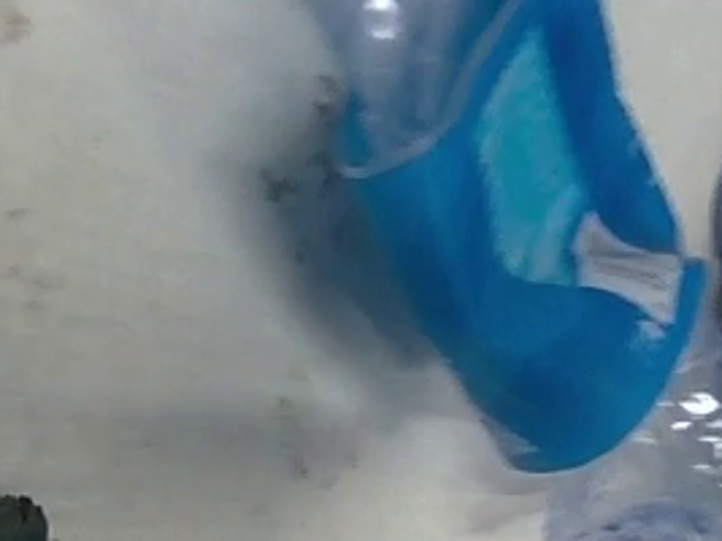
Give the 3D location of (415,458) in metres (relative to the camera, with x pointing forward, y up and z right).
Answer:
(0.219, -0.036, 0.010)

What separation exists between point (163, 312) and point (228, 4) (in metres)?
0.04

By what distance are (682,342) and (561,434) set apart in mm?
25

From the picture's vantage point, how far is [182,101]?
0.17 metres

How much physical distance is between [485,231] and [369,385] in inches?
2.06

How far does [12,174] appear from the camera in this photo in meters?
0.15

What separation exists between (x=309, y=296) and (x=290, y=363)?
0.01m

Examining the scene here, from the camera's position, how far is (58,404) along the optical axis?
0.16 m

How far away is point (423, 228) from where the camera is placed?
0.15 metres

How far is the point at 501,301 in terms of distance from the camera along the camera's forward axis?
16.5 cm

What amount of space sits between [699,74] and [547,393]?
0.13 m

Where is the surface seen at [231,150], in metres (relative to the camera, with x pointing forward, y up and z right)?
(0.174, 0.017, -0.018)

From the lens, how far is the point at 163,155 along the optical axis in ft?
0.54

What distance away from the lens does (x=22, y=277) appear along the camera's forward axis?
0.15 metres

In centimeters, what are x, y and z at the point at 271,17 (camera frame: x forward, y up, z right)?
(17.6, 3.6, -1.3)

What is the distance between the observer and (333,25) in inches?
7.29

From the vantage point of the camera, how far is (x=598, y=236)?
7.71 inches
